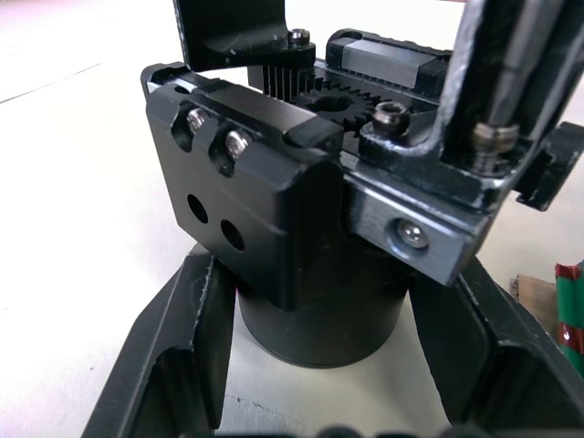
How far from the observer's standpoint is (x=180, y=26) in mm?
66

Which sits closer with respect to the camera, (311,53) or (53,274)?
(311,53)

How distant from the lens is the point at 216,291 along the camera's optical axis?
0.223 ft

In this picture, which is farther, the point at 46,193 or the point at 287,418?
the point at 46,193

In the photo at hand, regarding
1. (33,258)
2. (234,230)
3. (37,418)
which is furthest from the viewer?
(33,258)

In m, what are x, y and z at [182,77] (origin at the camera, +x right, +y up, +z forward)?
(-0.020, 0.026, 0.067)

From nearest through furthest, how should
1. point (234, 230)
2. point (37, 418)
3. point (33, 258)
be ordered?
point (234, 230), point (37, 418), point (33, 258)

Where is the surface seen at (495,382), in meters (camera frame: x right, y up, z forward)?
(0.034, -0.028, 0.059)

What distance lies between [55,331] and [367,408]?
8.6cm

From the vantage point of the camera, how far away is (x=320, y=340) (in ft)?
0.256

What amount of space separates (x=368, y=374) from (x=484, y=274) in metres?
0.041

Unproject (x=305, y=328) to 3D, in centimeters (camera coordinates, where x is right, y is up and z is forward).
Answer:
(0.3, -2.3, 7.6)

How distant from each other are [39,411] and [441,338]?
93mm

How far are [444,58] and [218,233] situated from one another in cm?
5.4

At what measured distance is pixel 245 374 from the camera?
0.296 feet

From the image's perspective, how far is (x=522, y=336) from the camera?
0.187 ft

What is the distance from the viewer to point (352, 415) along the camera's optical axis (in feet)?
0.278

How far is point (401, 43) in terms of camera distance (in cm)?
7.3

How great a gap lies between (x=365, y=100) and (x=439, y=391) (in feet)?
0.196

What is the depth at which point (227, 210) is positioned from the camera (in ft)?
0.188

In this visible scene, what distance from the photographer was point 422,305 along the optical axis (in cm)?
7.9

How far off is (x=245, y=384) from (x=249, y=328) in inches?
0.54

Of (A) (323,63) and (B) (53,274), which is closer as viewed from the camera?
(A) (323,63)
